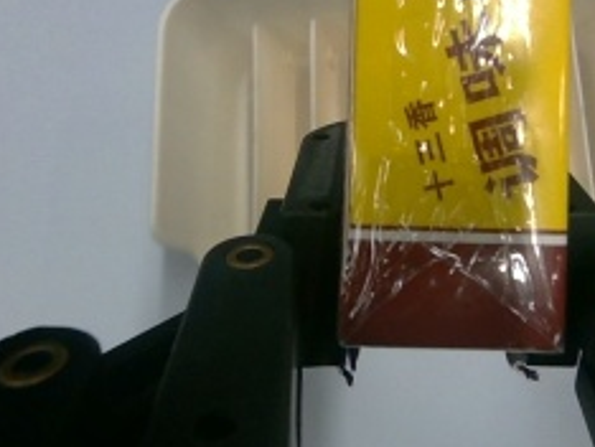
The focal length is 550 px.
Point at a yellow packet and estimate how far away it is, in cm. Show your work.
Pixel: (461, 77)
Edge pixels: (352, 98), (568, 100)
Apparent size = √((568 - 352)² + (100 - 98)²) = 216 px
Actual size ≈ 2.9 cm
Depth = focal length × actual size / apparent size = 550 × 2.9 / 216 = 7.4 cm
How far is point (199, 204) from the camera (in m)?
0.276
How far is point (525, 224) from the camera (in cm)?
7.4
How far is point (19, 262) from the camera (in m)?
0.347
